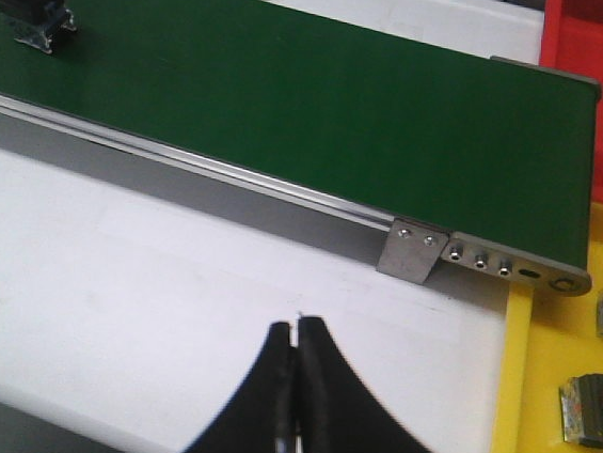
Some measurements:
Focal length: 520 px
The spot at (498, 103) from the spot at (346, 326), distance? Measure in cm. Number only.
18.1
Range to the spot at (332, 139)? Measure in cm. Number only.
33.5
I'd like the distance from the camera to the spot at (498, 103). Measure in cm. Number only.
35.7
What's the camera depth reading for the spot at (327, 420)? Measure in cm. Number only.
7.5
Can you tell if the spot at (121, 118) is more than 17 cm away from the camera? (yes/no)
yes
